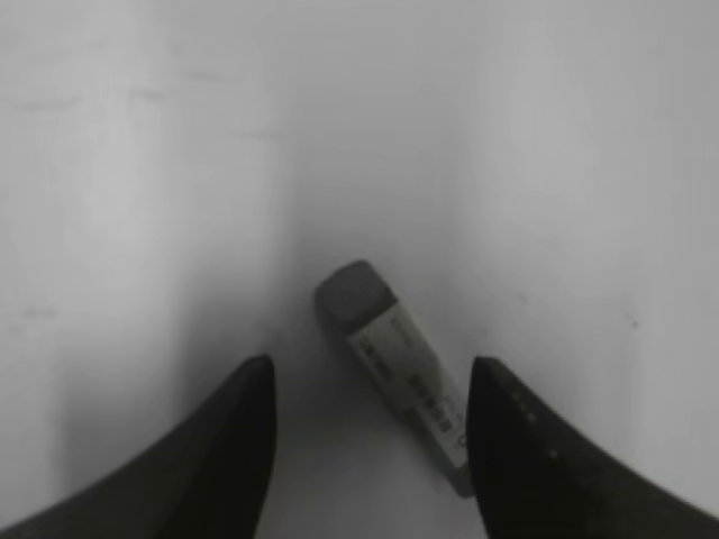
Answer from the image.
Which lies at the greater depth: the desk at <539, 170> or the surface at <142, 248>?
the desk at <539, 170>
